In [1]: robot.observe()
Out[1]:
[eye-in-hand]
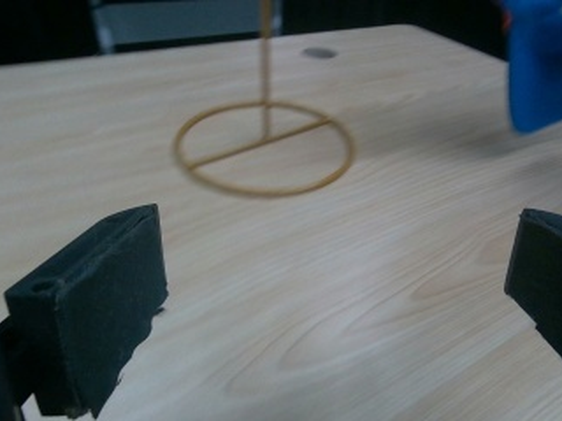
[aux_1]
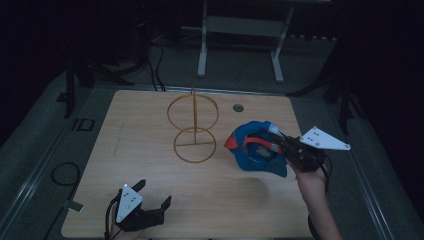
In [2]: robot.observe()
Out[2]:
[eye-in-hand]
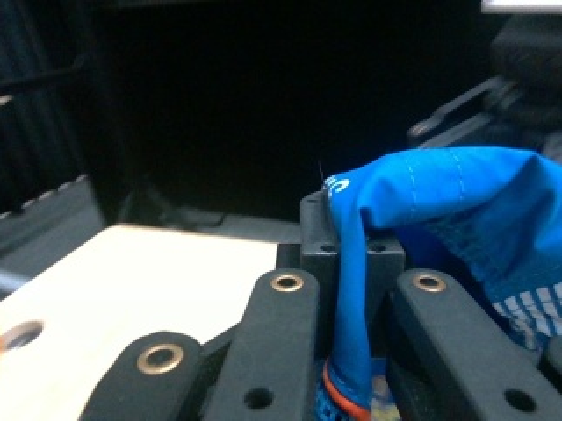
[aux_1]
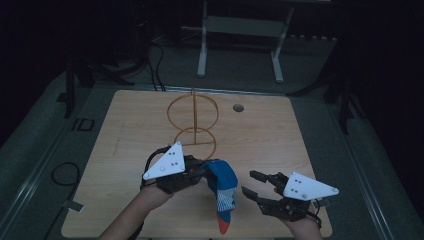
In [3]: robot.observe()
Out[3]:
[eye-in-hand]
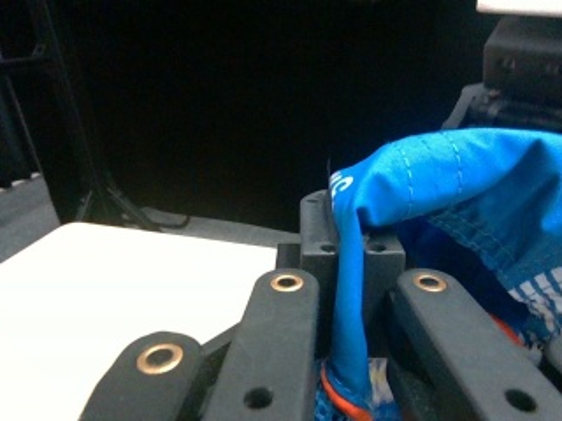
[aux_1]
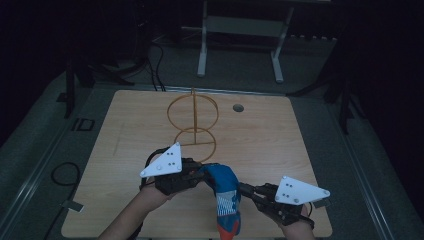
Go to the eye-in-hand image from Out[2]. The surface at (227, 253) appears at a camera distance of 578mm.
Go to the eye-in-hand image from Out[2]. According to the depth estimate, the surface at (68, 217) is 2088mm from the camera.
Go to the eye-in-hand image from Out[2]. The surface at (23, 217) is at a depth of 2143mm.
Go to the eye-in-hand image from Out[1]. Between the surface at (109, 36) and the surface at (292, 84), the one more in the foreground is the surface at (292, 84).
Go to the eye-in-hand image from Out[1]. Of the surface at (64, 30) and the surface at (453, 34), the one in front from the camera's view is the surface at (453, 34).
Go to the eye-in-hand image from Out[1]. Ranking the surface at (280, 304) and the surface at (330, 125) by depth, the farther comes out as the surface at (330, 125).
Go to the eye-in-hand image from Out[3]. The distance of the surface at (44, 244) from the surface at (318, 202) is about 622mm.
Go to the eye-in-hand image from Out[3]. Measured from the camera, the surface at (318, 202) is 108mm away.
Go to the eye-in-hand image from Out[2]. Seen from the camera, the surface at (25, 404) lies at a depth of 378mm.
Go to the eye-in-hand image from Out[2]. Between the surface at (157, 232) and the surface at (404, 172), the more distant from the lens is the surface at (157, 232).
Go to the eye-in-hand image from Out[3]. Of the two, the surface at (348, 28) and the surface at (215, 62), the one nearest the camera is the surface at (348, 28).
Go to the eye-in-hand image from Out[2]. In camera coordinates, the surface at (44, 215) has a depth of 2133mm.
